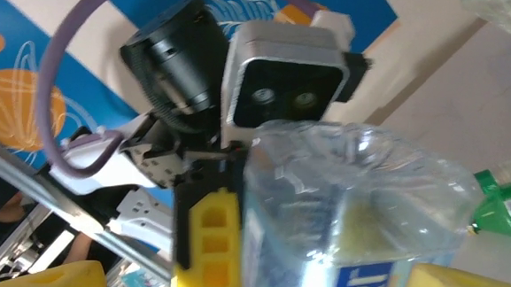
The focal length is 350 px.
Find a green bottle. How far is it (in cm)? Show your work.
Pixel: (508, 212)
Edges: (505, 234), (508, 183)
Apparent size = sqrt((508 - 505)^2 + (234 - 183)^2) = 51 px
Real size ≈ 5.8 cm
Distance from the camera = focal length * real size / apparent size = 350 * 5.8 / 51 = 39.8 cm
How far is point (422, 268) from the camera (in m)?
0.089
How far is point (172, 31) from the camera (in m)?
0.198
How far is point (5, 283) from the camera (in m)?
0.077
